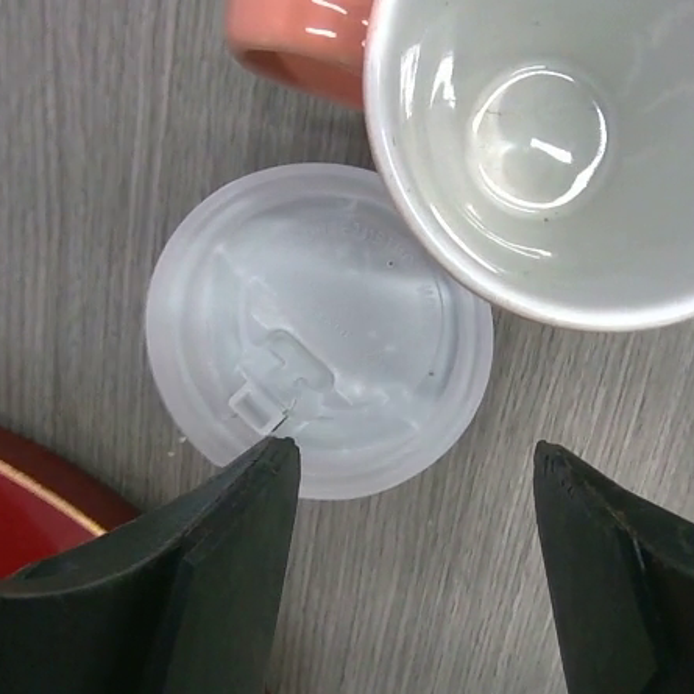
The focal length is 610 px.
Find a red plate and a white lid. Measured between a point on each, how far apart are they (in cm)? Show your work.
Red plate: pixel (10, 506), depth ≈ 19.3 cm
White lid: pixel (304, 320), depth ≈ 17.5 cm
Gap in the image plane ≈ 11.3 cm
Depth gap = 19.3 − 17.5 = 1.8 cm
Straight-line distance = √(gap in the image plane² + depth gap²) = √(11.3² + 1.8²) = 11.4 cm
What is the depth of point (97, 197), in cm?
17.3
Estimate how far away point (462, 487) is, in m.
0.194
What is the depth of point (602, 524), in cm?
9.5
